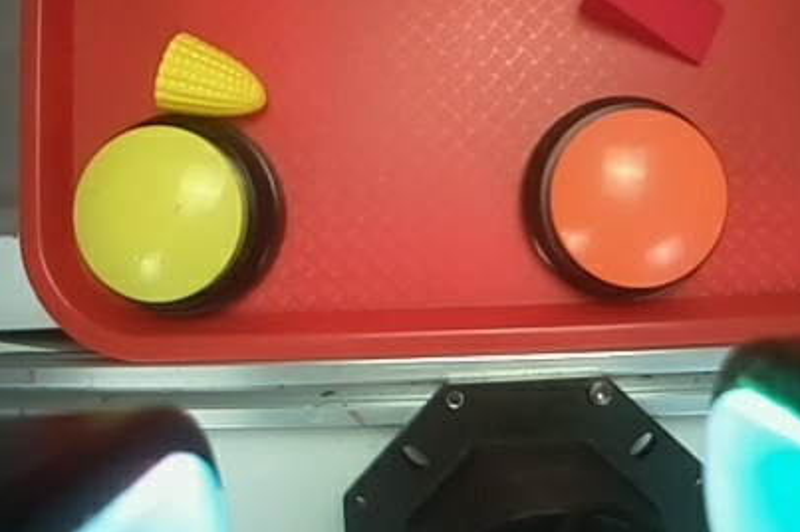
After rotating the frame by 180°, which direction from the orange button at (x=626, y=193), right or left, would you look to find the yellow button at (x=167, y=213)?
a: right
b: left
a

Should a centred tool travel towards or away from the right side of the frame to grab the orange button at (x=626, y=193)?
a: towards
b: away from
a

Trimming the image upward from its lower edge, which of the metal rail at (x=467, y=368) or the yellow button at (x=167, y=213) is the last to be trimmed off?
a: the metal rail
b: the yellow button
b

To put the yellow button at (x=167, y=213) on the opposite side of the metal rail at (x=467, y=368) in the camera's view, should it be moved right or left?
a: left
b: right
b

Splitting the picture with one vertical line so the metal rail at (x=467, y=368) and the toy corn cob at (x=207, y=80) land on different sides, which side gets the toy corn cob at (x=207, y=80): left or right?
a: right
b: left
b

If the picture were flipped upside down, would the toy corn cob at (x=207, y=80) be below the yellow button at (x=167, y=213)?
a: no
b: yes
b

